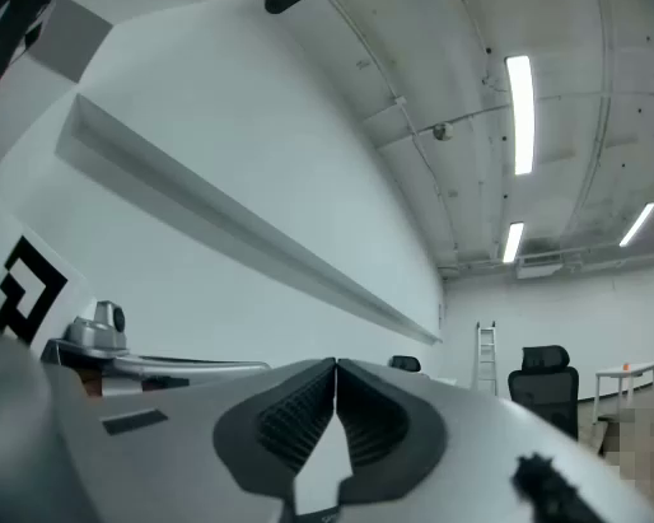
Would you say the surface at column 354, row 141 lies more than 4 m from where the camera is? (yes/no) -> no
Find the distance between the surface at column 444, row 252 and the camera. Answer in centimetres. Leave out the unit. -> 332.8
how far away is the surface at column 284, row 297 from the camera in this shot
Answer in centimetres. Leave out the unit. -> 92.6
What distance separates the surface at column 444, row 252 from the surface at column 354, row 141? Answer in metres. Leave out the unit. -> 2.853
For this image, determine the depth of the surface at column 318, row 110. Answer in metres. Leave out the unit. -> 1.193
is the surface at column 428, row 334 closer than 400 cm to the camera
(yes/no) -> yes
